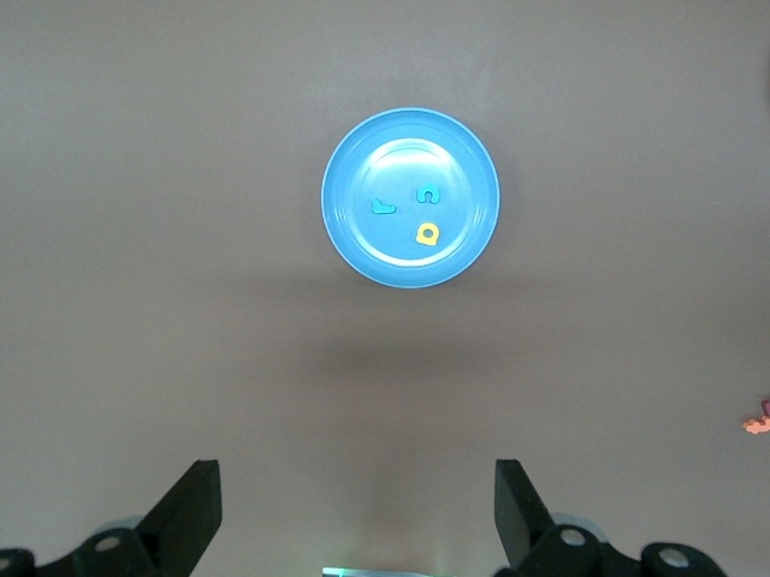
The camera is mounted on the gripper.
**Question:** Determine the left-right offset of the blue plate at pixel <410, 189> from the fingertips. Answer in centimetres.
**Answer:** right by 3.5 cm

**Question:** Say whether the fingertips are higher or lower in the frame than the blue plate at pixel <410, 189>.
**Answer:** lower

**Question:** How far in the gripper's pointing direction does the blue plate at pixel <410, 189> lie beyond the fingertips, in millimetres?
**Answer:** 384 mm

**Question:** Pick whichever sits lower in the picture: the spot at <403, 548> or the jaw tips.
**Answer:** the spot at <403, 548>

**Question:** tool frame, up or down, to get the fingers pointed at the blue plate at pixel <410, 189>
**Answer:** up

